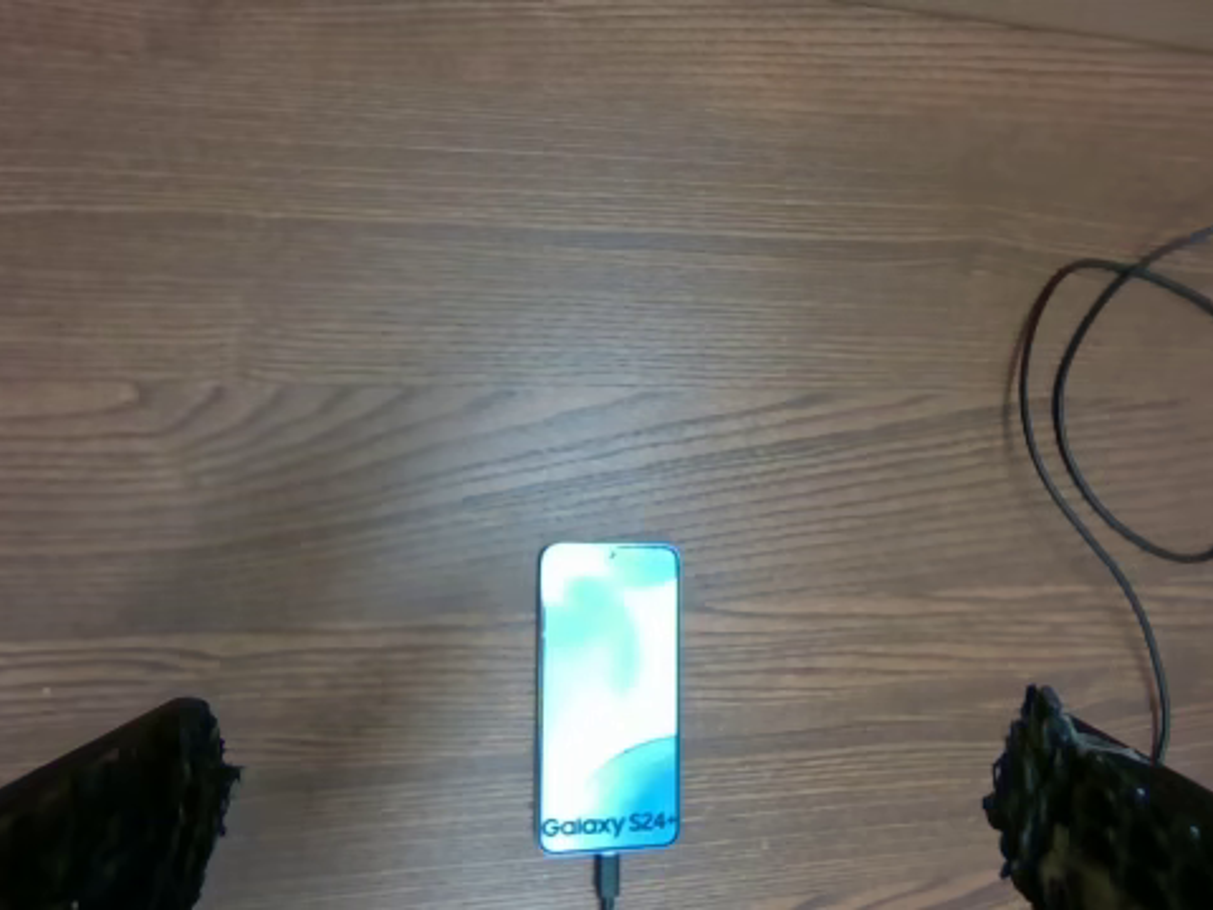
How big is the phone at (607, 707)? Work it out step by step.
Physical size ≈ 15.7 cm
Edges: (607, 544), (607, 850)
Apparent size = 850 - 544 = 306 px
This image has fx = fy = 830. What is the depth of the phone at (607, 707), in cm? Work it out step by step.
Distance = focal length * physical size / apparent size = 830 * 15.7 / 306 = 42.6 cm
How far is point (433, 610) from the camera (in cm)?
42.3
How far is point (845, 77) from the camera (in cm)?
52.0
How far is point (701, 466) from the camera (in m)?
0.466
